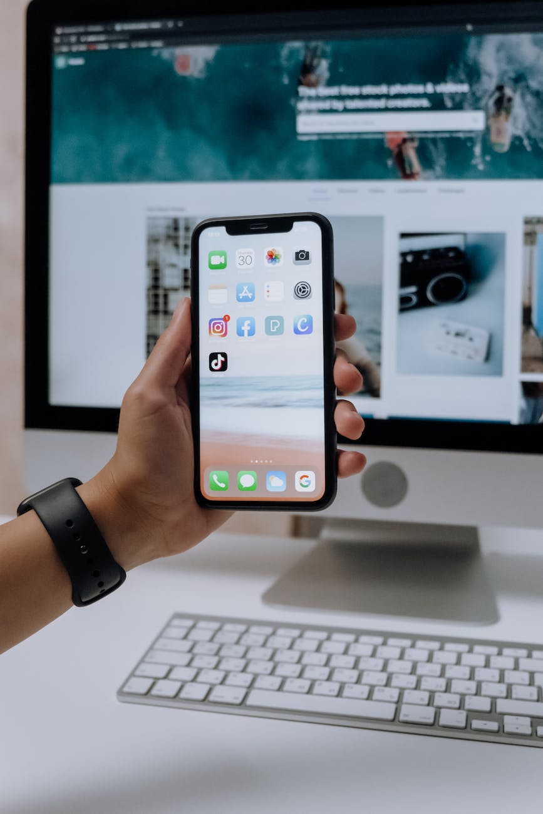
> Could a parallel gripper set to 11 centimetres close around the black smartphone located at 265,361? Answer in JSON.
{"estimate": true}
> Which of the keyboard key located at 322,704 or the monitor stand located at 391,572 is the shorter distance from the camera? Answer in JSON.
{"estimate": "keyboard key"}
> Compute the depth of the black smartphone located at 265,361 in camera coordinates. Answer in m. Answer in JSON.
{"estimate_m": 0.633}
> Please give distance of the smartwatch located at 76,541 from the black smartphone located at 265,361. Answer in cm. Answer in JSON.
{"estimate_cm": 14.8}
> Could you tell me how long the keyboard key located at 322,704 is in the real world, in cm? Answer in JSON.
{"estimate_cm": 7.9}
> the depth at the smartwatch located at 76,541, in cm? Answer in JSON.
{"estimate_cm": 60.4}
